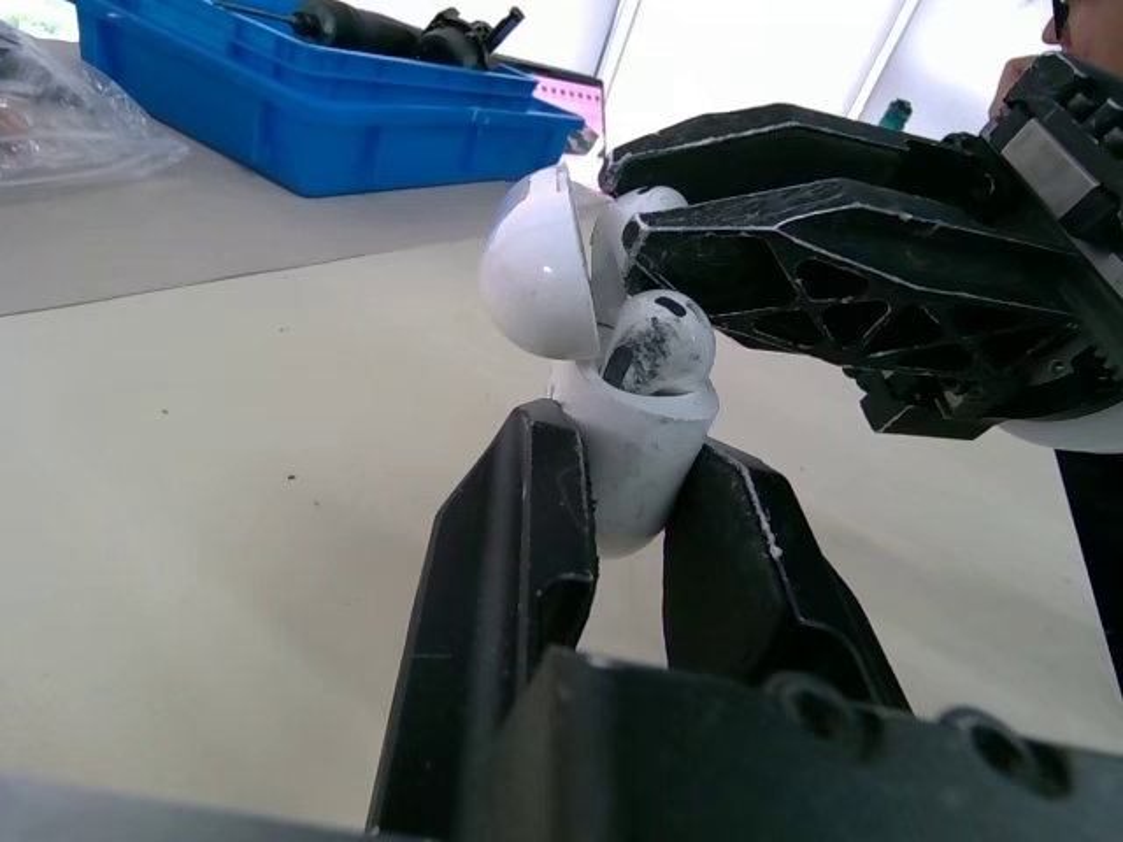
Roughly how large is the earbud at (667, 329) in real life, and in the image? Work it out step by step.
Physical span ≈ 1.3 cm
Endpoints: (651, 394), (676, 294)
Span in pixels = sqrt((676 - 651)^2 + (394 - 294)^2) = 103 px
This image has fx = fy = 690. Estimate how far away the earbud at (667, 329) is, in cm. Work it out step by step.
Distance = focal length * physical span / span in pixels = 690 * 1.3 / 103 = 8.7 cm
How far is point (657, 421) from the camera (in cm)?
7.8
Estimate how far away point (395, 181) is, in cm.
47.9
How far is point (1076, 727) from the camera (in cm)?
22.4
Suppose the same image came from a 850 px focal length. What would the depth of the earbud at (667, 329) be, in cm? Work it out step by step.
Distance = focal length * physical span / span in pixels = 850 * 1.3 / 103 = 10.7 cm
